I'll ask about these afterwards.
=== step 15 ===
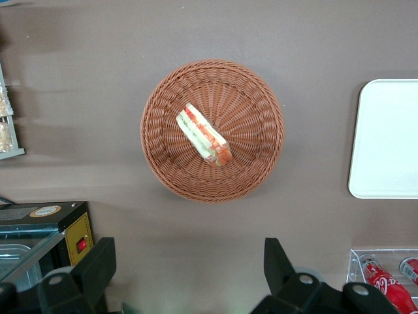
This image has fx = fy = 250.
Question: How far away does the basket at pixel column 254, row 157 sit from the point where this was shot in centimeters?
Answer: It's 56.0 centimeters away.

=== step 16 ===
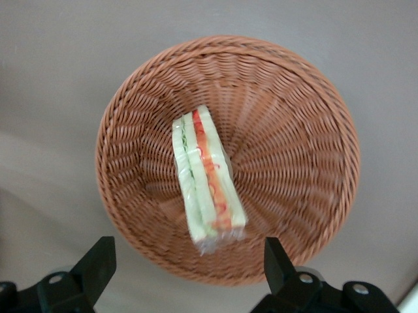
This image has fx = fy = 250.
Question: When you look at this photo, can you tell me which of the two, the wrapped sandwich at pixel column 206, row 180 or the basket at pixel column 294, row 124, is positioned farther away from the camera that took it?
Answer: Farther: the basket

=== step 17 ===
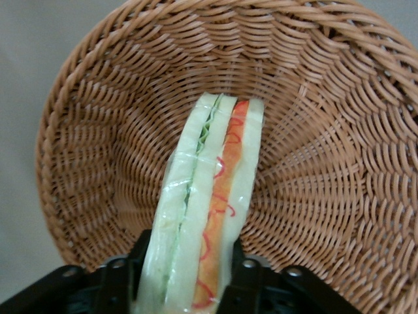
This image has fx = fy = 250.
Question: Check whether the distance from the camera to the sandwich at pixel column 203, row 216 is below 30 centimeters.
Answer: yes

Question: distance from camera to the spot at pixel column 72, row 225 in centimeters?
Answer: Maybe 21.6 centimeters.

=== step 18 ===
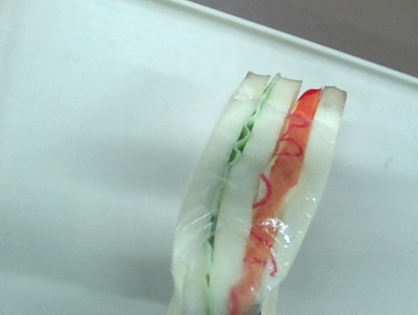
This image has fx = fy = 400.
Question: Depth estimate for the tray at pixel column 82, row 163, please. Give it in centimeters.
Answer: Somewhere near 25.6 centimeters.

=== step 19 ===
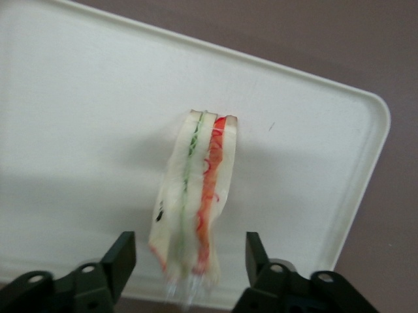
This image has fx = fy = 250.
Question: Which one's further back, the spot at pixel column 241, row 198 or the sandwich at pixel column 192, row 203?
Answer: The spot at pixel column 241, row 198, by depth.

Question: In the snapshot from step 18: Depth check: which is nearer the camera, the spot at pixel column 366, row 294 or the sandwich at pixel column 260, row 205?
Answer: The sandwich at pixel column 260, row 205, I think.

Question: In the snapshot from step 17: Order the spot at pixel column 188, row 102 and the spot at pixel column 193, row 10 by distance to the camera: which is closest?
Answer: The nearer one is the spot at pixel column 193, row 10.

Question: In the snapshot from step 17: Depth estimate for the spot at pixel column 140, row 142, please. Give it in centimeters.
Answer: Looks like 21.7 centimeters.

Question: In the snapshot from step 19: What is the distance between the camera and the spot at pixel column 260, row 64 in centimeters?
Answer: It's roughly 23.4 centimeters from the lens.

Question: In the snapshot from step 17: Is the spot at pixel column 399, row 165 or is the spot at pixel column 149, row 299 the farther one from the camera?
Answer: The spot at pixel column 399, row 165, it's more distant.

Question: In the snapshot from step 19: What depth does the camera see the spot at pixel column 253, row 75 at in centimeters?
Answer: It's 23.7 centimeters away.

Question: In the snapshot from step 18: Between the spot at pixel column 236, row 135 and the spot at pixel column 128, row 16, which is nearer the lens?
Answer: The spot at pixel column 236, row 135 is closer to the camera.

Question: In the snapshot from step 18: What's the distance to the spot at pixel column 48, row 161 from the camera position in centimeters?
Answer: I'd estimate 25.6 centimeters.

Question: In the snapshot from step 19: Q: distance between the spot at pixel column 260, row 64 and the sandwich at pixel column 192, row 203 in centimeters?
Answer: Roughly 14.3 centimeters.

